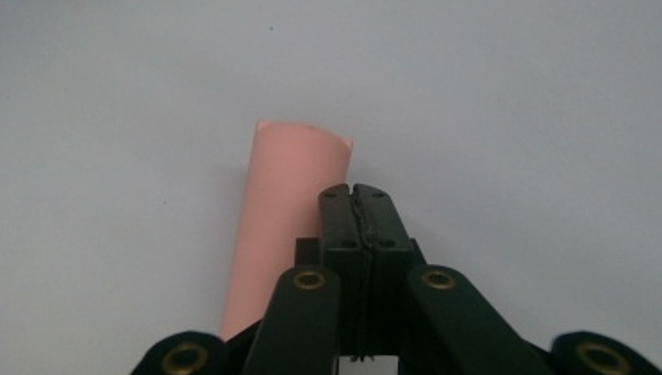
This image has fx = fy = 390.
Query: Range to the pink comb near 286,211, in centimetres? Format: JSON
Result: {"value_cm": 9.6}
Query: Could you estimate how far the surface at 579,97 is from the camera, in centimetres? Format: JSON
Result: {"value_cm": 17.4}
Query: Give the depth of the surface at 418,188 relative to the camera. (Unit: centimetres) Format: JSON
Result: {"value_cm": 14.7}
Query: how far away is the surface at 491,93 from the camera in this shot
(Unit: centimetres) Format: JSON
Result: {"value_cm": 16.8}
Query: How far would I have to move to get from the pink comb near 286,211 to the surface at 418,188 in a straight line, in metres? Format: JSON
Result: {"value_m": 0.067}
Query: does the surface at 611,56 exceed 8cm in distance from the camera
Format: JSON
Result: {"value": true}
